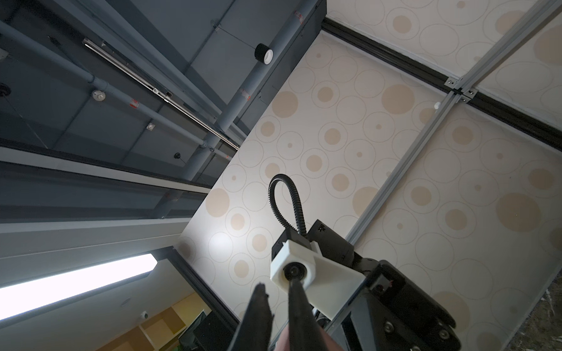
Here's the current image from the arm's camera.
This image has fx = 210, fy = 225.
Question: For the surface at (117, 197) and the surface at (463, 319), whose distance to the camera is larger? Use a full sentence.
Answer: From the camera's viewpoint, the farther of the surface at (117, 197) and the surface at (463, 319) is the surface at (117, 197).

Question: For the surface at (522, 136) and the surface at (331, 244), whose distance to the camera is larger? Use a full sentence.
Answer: From the camera's viewpoint, the farther of the surface at (522, 136) and the surface at (331, 244) is the surface at (522, 136).

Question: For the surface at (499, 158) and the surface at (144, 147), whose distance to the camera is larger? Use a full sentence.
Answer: From the camera's viewpoint, the farther of the surface at (499, 158) and the surface at (144, 147) is the surface at (144, 147).

